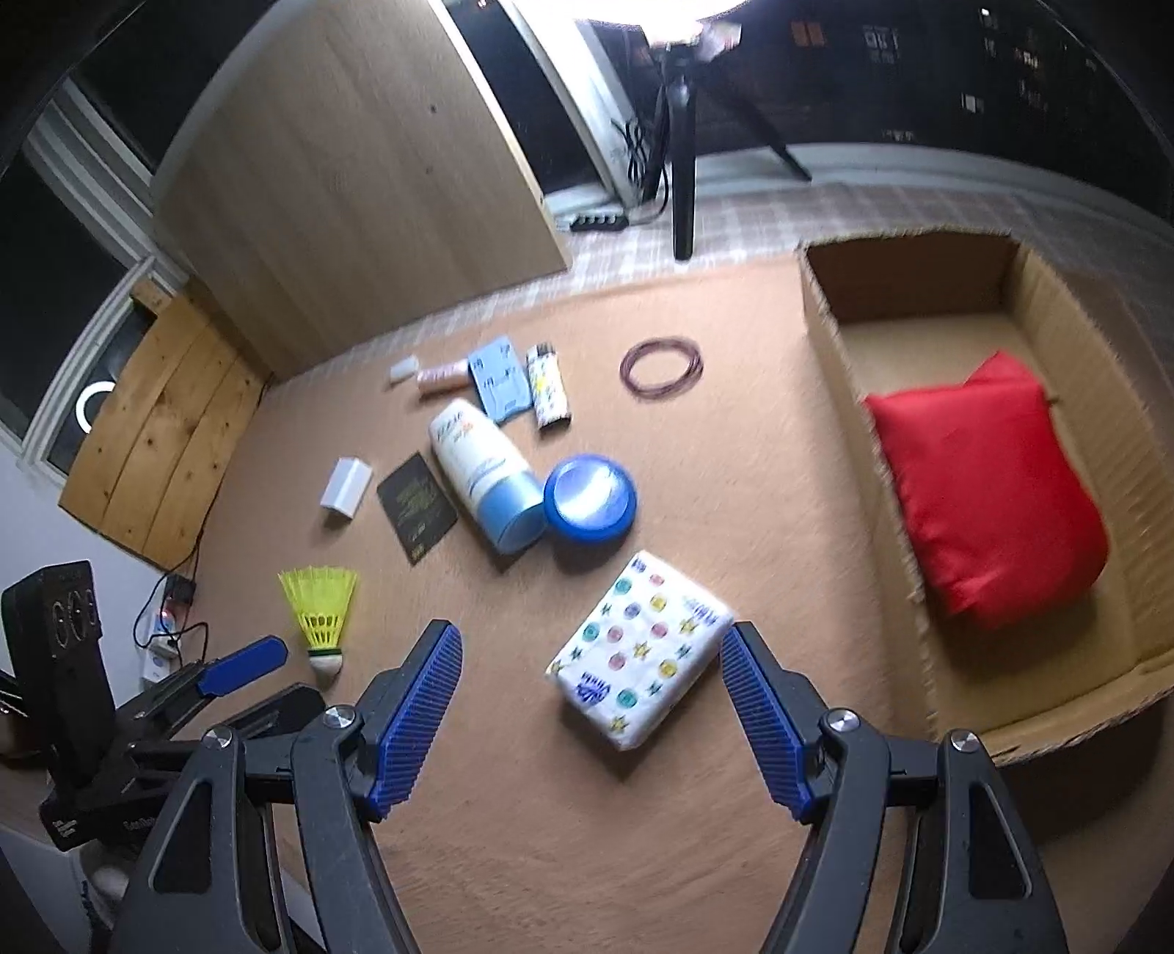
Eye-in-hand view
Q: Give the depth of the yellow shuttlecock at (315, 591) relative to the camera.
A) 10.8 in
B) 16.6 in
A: A) 10.8 in
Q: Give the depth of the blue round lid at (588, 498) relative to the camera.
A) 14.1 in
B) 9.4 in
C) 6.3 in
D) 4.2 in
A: B) 9.4 in
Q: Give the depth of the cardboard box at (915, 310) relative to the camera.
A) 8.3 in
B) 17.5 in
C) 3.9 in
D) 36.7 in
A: A) 8.3 in
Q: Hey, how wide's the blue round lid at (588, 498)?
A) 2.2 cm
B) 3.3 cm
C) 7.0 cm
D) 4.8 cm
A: D) 4.8 cm
